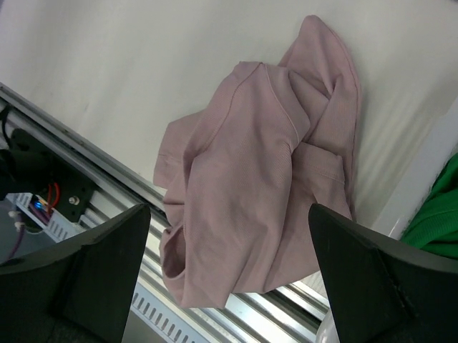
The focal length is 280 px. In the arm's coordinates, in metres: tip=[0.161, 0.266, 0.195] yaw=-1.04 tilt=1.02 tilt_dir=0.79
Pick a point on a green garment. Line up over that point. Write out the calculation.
Green garment: pixel (431, 232)
Where the gripper would land: (282, 206)
Error right in the image ~ 0.117 m
Error up in the image ~ -0.020 m
Image right, in the arm's axes = (cos(yaw), sin(yaw)) = (cos(-1.04), sin(-1.04)) = (0.506, -0.862)
Image up, in the arm's axes = (-sin(yaw), cos(yaw)) = (0.862, 0.506)
Move = error right * image right + error up * image up = 0.117 * (0.506, -0.862) + (-0.020) * (0.862, 0.506) = (0.042, -0.111) m
New position = tip + move = (0.161, 0.266) + (0.042, -0.111) = (0.203, 0.155) m
Distance to move = sqrt(0.042**2 + (-0.111)**2) = 0.119 m
Lined up before the move (within 0.02 m)? 0.119 >= 0.02, so no
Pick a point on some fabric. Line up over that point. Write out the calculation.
Fabric: pixel (245, 164)
Where the gripper would land: (282, 206)
Error right in the image ~ -0.029 m
Error up in the image ~ 0.039 m
Image right, in the arm's axes = (cos(yaw), sin(yaw)) = (cos(-1.04), sin(-1.04)) = (0.506, -0.862)
Image up, in the arm's axes = (-sin(yaw), cos(yaw)) = (0.862, 0.506)
Move = error right * image right + error up * image up = -0.029 * (0.506, -0.862) + 0.039 * (0.862, 0.506) = (0.019, 0.045) m
New position = tip + move = (0.161, 0.266) + (0.019, 0.045) = (0.180, 0.311) m
Distance to move = sqrt(0.019**2 + 0.045**2) = 0.049 m
Lined up before the move (within 0.02 m)? 0.049 >= 0.02, so no
